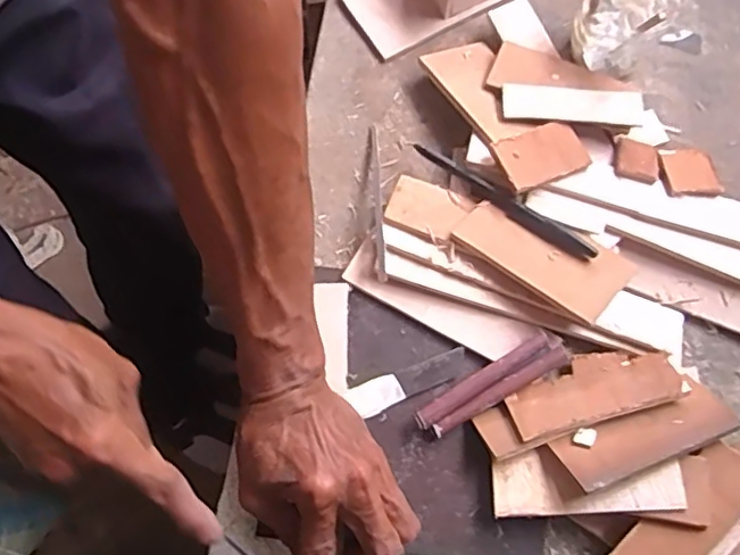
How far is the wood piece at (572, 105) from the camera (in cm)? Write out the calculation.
Edges: (501, 100), (644, 109)
Actual size: about 10.3 cm
Size in the image = sqrt((644 - 501)^2 + (109 - 100)^2) = 143 px
Focal length: about 670 px
Distance = focal length * actual size / size in the image = 670 * 10.3 / 143 = 48.3 cm
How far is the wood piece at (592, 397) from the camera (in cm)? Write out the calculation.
Edges: (510, 416), (672, 365)
Actual size: about 10.9 cm
Size in the image = sqrt((672 - 510)^2 + (416 - 365)^2) = 170 px
Distance = focal length * actual size / size in the image = 670 * 10.9 / 170 = 43.0 cm
